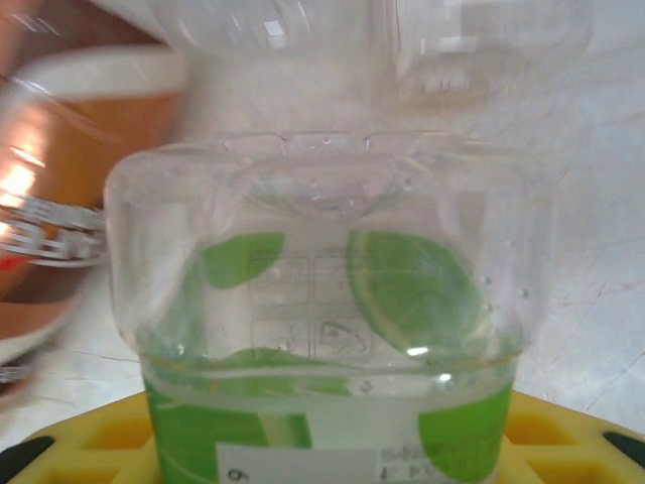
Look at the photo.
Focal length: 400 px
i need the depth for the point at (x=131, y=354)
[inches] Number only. 6.3
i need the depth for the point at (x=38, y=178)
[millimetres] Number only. 103
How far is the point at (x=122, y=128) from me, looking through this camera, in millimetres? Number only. 112
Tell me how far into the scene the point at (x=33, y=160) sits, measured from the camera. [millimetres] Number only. 101
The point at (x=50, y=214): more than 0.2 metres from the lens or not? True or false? False.
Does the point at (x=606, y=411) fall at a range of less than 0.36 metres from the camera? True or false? True.
